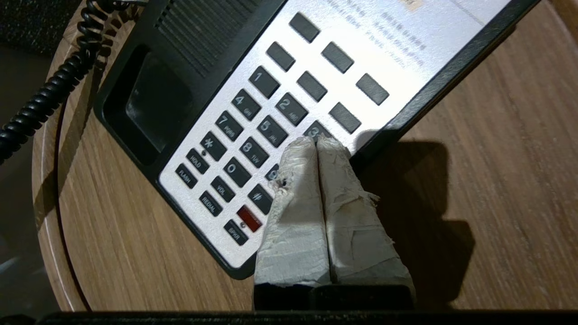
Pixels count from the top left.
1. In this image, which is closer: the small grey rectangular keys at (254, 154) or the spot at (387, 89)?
spot at (387, 89)
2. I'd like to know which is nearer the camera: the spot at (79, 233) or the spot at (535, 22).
spot at (535, 22)
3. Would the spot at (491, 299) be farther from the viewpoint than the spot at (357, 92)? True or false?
True.
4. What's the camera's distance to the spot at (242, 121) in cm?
15.8
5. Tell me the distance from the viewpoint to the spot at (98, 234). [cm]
23.9
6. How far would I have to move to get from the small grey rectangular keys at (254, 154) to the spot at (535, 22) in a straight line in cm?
16.2
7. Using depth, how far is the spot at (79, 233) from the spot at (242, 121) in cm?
19.5
